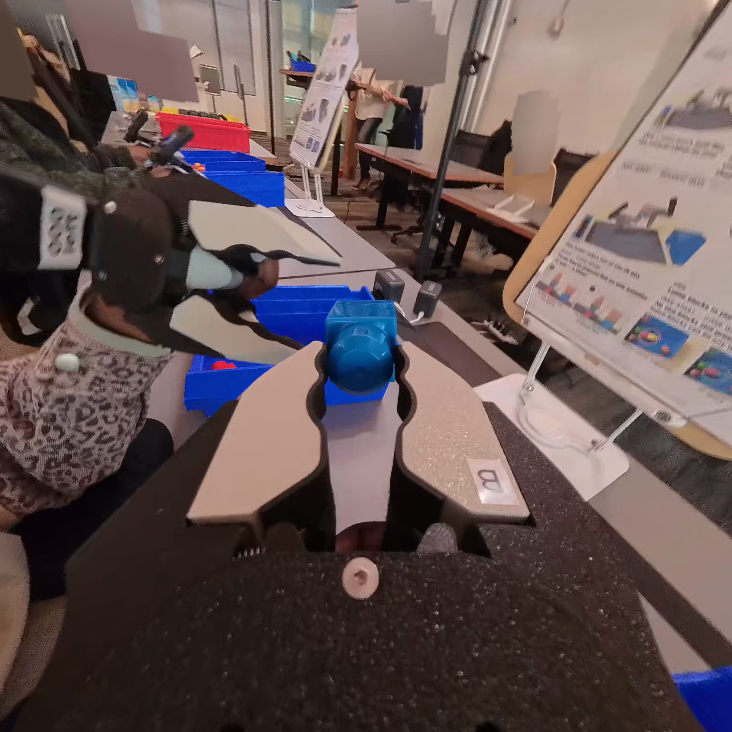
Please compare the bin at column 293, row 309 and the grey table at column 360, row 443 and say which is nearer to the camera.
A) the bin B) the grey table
B
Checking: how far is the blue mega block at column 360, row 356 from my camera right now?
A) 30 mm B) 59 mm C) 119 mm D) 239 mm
C
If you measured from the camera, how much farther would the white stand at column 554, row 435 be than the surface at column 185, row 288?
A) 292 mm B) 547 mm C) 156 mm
A
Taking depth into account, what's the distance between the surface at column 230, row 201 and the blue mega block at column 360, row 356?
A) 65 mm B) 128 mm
B
